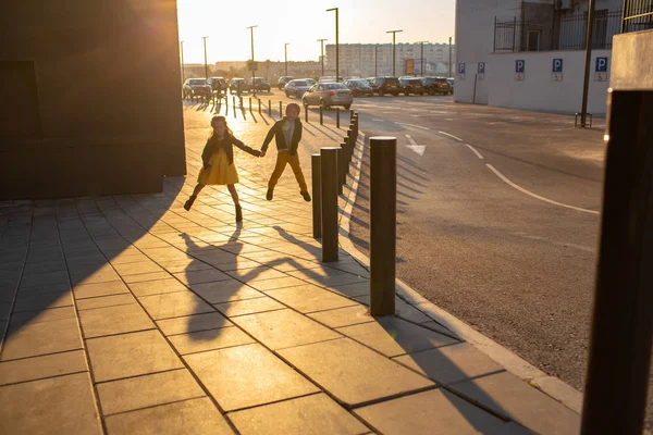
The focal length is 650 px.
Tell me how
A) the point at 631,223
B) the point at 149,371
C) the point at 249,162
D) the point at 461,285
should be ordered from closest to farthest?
the point at 631,223, the point at 149,371, the point at 461,285, the point at 249,162

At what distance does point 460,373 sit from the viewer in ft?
12.3

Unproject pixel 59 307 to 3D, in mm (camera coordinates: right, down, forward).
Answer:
(-2157, 725, 5270)

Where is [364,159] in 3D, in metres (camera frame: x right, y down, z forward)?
(0.95, -1.48, 16.59)

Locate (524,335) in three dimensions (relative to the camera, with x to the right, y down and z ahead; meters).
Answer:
(1.38, 0.82, 4.56)

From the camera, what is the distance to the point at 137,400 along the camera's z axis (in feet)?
11.6

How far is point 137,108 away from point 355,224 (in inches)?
227

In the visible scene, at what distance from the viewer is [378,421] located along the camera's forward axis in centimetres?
322

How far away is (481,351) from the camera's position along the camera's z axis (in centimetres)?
409

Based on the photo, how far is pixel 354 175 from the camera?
13.8 m

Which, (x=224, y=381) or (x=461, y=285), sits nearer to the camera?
(x=224, y=381)

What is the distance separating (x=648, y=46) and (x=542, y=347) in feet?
52.5

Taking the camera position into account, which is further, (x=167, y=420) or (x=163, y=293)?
(x=163, y=293)

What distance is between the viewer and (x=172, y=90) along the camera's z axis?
1315 centimetres

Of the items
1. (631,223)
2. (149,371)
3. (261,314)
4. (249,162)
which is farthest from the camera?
(249,162)

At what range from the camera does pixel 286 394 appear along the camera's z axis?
3541mm

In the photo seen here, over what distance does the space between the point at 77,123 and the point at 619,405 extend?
11521 millimetres

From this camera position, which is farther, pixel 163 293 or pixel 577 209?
pixel 577 209

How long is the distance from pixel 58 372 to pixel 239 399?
1.24 m

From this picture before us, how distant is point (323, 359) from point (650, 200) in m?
2.44

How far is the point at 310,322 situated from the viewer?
15.4 ft

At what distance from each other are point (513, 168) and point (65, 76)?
32.1 ft

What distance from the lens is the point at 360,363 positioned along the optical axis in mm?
3932
